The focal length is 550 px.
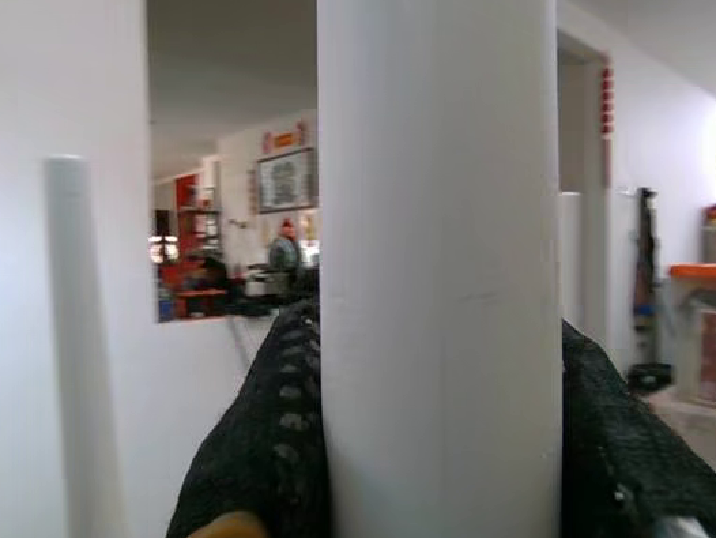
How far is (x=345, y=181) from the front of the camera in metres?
0.063

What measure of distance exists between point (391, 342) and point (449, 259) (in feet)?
0.036

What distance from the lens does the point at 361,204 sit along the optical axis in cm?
6.2

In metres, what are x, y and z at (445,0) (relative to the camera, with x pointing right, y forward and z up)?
(0.009, 0.059, 0.028)

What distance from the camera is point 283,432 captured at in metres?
0.063

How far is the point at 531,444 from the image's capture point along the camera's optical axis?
0.061 meters

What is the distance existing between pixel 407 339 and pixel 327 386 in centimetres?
1.2

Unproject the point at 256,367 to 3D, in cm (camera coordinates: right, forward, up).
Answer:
(-1.3, 7.4, -1.3)

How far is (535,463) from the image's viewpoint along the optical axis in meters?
0.061

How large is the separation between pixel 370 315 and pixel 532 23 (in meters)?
0.037

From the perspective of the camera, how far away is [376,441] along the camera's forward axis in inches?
2.38

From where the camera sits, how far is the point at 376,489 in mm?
60

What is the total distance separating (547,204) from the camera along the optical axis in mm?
63

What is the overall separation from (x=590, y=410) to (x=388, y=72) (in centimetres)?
4.5

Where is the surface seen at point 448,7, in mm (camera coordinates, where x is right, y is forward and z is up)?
(10, 59, 28)

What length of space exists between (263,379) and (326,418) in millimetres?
10

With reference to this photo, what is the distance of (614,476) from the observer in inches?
2.29
